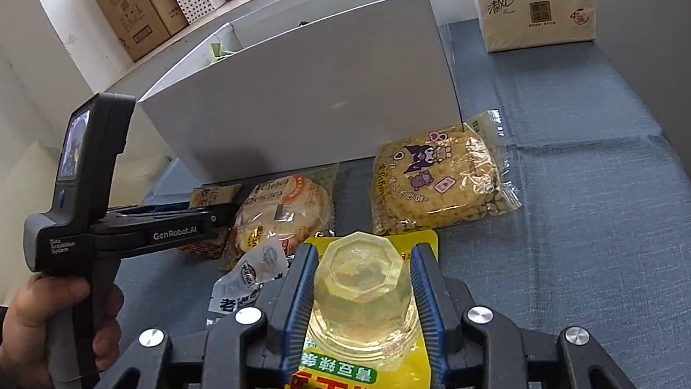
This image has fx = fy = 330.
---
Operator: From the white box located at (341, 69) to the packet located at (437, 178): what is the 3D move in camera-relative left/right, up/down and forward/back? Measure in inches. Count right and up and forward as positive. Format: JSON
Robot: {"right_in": 2.4, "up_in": -2.9, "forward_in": -0.5}
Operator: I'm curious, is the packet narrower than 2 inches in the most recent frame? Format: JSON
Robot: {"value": false}
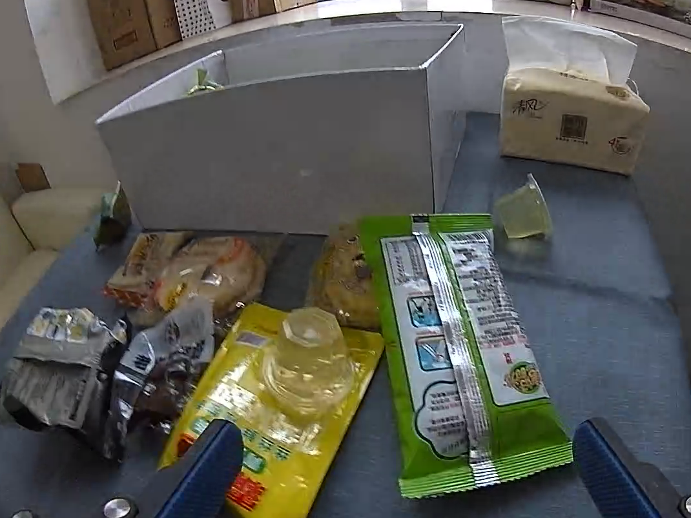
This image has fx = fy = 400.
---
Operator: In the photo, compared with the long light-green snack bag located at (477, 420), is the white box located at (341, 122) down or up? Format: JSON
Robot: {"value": "up"}
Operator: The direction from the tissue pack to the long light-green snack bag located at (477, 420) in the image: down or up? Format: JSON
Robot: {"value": "down"}
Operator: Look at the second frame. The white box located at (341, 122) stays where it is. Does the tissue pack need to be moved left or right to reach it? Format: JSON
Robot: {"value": "left"}
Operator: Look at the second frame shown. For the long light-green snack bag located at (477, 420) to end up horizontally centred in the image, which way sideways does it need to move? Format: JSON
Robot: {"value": "left"}
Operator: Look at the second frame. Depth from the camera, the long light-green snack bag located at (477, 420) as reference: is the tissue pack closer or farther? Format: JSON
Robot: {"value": "farther"}
